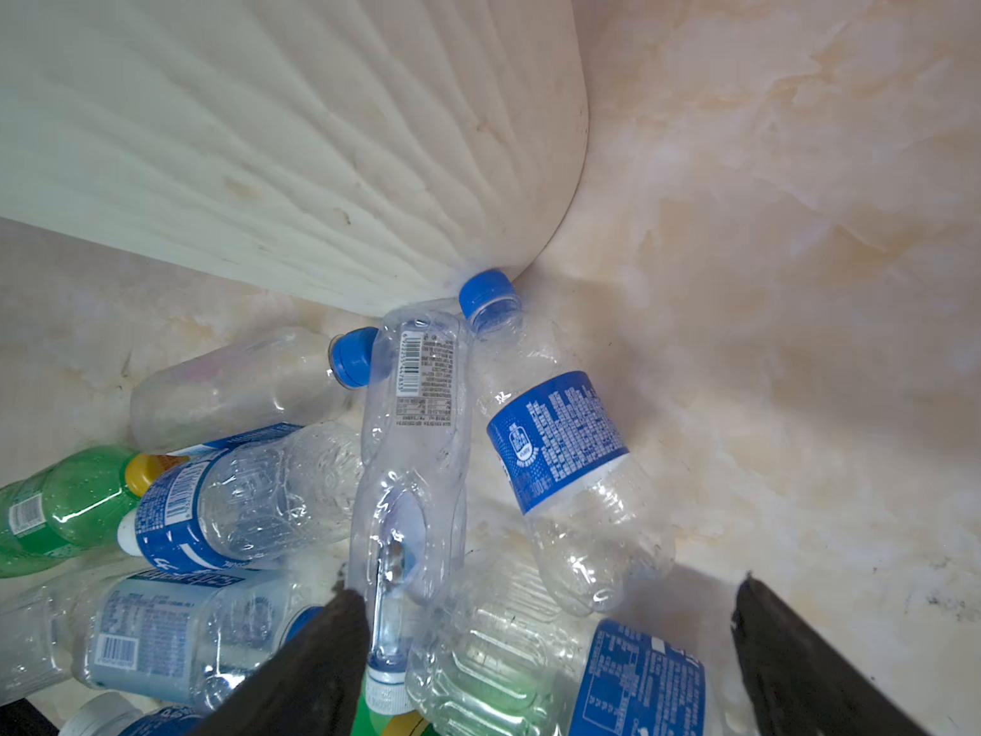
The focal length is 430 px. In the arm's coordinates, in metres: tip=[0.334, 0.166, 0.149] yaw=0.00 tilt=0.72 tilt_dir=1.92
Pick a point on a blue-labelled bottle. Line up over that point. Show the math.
Blue-labelled bottle: pixel (558, 443)
Going straight down, the gripper lands at: (606, 534)
Gap right in the picture: about -0.017 m
Gap up in the picture: about 0.036 m
Picture right, in the arm's axes = (cos(yaw), sin(yaw)) = (cos(0.00), sin(0.00)) = (1.000, 0.000)
Picture up, in the arm's axes = (-sin(yaw), cos(yaw)) = (0.000, 1.000)
Move = gap right * picture right + gap up * picture up = -0.017 * (1.000, 0.000) + 0.036 * (0.000, 1.000) = (-0.017, 0.036) m
Target = tip + move = (0.334, 0.166) + (-0.017, 0.036) = (0.317, 0.202) m
Length of the move = sqrt((-0.017)^2 + 0.036^2) = 0.040 m
Lined up to begin with (within 0.02 m)? 0.040 >= 0.02, so no
